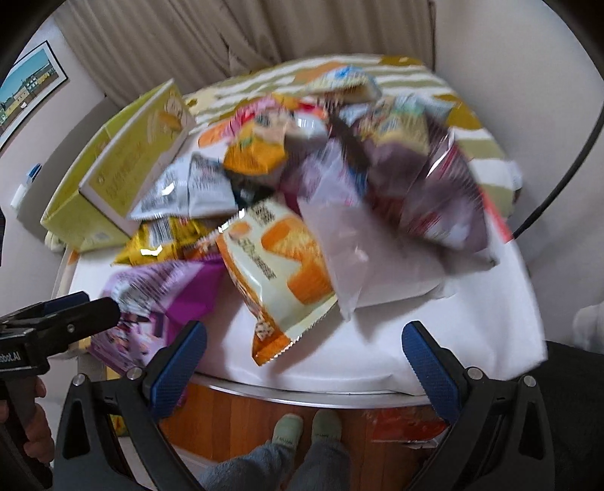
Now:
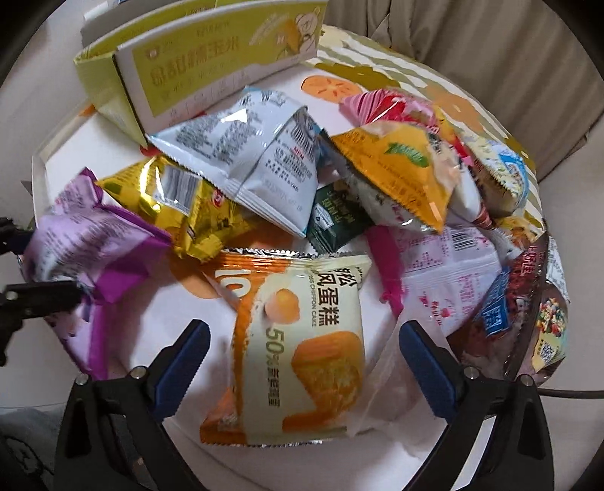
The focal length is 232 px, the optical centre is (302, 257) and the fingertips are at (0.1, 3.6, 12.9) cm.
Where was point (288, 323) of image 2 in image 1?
[246, 232]
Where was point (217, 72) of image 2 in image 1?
[143, 172]
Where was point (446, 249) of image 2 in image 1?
[317, 167]
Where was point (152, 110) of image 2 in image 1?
[119, 214]
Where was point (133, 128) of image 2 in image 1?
[114, 233]
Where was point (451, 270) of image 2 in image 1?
[329, 175]
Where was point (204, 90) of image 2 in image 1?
[143, 186]
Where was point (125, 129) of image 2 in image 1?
[109, 240]
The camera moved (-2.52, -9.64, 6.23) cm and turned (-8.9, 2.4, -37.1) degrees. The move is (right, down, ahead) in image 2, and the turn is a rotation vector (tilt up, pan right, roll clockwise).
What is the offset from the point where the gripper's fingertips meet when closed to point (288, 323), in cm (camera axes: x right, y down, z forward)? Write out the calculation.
Match in image 1: (246, 232)
Lens distortion: small
Without the rotation = (246, 232) rotated by (8.9, -2.4, 37.1) degrees = (273, 163)
Disparity in y = 163 - 323 = -160 px
Pixels from centre = 163 - 257 = -94 px
Depth = (focal length * move down - pixels from centre * move ahead) / disparity = (232 * (-9.64) - (-94) * 6.23) / (-160) = (-2236.48 - (-585.62)) / (-160) = -1650.86 / (-160) = 10.3 cm
Right of the camera = (x - centre x) * depth / focal length = (288 - 302) * 10.3 / 232 = -0.6 cm
Down from the camera = (y - centre y) * depth / focal length = (323 - 257) * 10.3 / 232 = 2.9 cm
From the fingertips = (right, down, depth) - fingertips = (-0.6, 2.9, 10.3) - (0.1, 3.6, 12.9) = (-0.7, -0.7, -2.6) cm
Between the fingers? maybe
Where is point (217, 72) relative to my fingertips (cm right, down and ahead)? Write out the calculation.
Match in image 1: (143, 172)
Lens distortion: too large to triangulate
Depth by eye ≈ 16.0 cm
Right of the camera ≈ -8.2 cm
Down from the camera ≈ -17.9 cm
From the fingertips = (right, down, depth) - fingertips = (-8.2, -17.9, 16.0) - (0.1, 3.6, 12.9) = (-8.3, -21.5, 3.1) cm
Between the fingers? no
